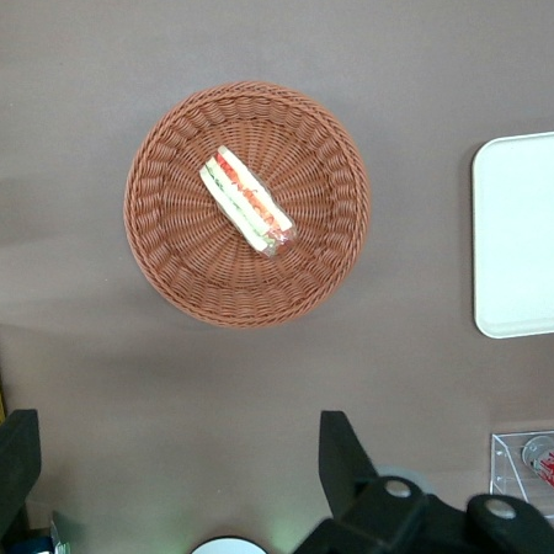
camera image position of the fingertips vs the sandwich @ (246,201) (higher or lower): lower
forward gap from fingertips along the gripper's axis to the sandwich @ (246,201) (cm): 38
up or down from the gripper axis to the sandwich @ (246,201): up
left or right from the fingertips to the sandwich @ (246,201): right
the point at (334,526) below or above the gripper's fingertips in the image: below
